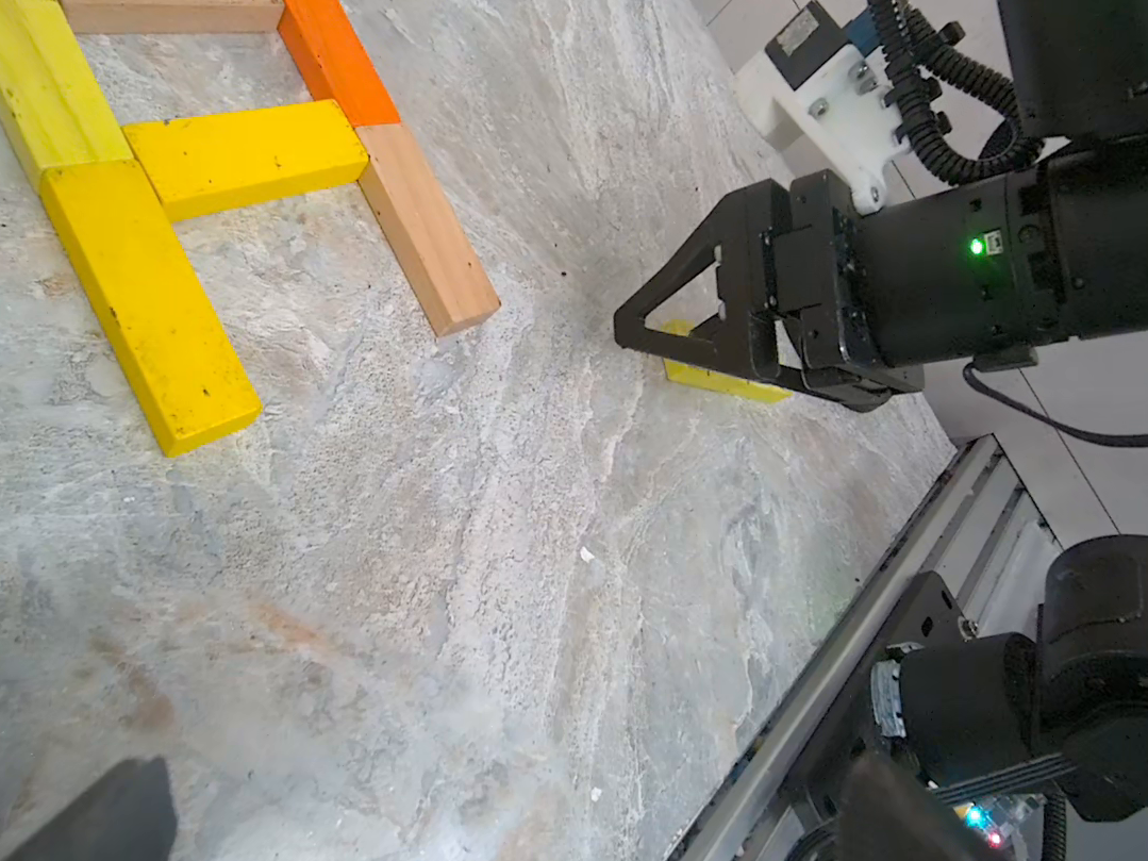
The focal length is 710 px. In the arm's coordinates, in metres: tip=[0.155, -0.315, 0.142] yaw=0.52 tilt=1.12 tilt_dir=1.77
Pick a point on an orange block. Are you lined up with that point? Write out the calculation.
Orange block: at (316, 32)
Going straight down, the gripper lands at: (223, 816)
Error right in the picture ≈ -0.023 m (as if seen from straight overhead; perspective puts the point's pixel right of the landing spot)
Error up in the picture ≈ 0.274 m
Picture right, in the arm's axes = (cos(yaw), sin(yaw)) = (cos(0.52), sin(0.52)) = (0.868, 0.497)
Picture up, in the arm's axes = (-sin(yaw), cos(yaw)) = (-0.497, 0.868)
Move = error right × picture right + error up × picture up = -0.023 × (0.868, 0.497) + 0.274 × (-0.497, 0.868) = (-0.156, 0.226) m
New position = tip + move = (0.155, -0.315) + (-0.156, 0.226) = (-0.001, -0.089) m
Length of the move = √((-0.156)² + 0.226²) = 0.275 m
Lined up (within 0.02 m)? 0.275 ≥ 0.02, so no
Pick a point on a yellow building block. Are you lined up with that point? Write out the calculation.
Yellow building block: at (32, 67)
Going straight down, the gripper lands at: (223, 816)
Error right in the picture ≈ -0.105 m
Error up in the picture ≈ 0.193 m
Picture right, in the arm's axes = (cos(yaw), sin(yaw)) = (cos(0.52), sin(0.52)) = (0.868, 0.497)
Picture up, in the arm's axes = (-sin(yaw), cos(yaw)) = (-0.497, 0.868)
Move = error right × picture right + error up × picture up = -0.105 × (0.868, 0.497) + 0.193 × (-0.497, 0.868) = (-0.187, 0.115) m
New position = tip + move = (0.155, -0.315) + (-0.187, 0.115) = (-0.032, -0.200) m
Length of the move = √((-0.187)² + 0.115²) = 0.220 m
Lined up (within 0.02 m)? 0.220 ≥ 0.02, so no
